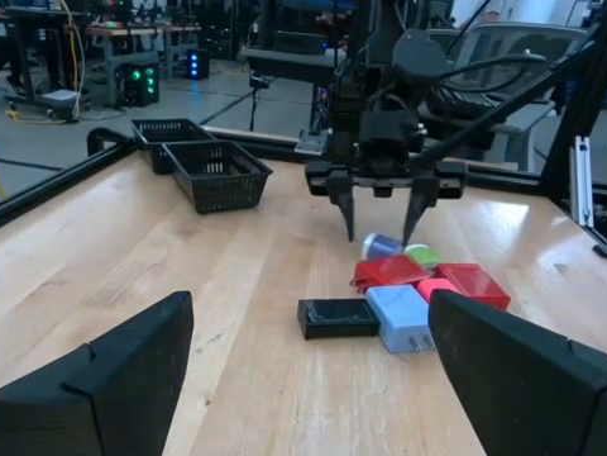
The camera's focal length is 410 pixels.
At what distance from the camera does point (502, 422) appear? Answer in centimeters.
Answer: I'd say 8.1 cm.
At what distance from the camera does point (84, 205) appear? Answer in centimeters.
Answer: I'd say 49.9 cm.
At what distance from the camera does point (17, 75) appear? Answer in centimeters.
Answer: I'd say 392.3 cm.
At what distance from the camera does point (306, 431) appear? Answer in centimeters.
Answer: I'd say 26.3 cm.
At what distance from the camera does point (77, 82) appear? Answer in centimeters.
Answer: I'd say 408.6 cm.
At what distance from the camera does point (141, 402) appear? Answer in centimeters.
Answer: I'd say 7.2 cm.
